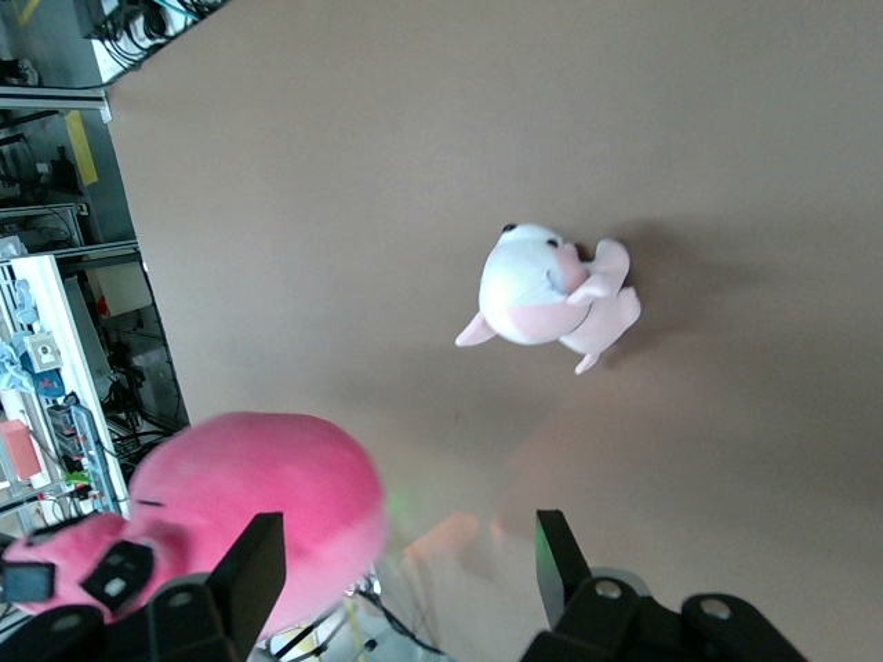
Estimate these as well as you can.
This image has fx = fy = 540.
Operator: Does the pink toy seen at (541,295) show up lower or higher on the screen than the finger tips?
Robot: higher
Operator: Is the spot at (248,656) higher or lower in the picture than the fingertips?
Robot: lower
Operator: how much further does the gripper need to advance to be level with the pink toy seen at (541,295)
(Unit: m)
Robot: approx. 0.309 meters
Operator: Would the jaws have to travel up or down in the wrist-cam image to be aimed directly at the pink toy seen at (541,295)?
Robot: up
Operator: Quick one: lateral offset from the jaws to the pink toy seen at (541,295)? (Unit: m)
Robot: 0.098 meters right
